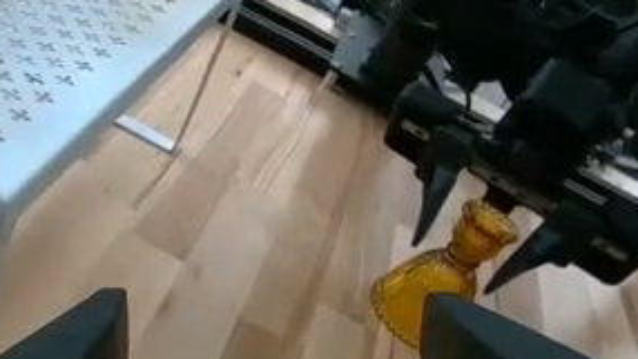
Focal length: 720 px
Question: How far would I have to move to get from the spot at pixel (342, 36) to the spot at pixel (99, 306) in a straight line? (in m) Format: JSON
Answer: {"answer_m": 0.752}

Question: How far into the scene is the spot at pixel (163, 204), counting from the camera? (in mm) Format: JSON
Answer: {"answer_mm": 487}

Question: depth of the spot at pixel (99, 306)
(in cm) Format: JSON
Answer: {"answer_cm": 9.4}

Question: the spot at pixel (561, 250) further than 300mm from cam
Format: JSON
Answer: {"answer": true}

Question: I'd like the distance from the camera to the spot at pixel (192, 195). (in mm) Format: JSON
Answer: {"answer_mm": 510}

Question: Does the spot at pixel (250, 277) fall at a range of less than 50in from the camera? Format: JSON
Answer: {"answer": true}

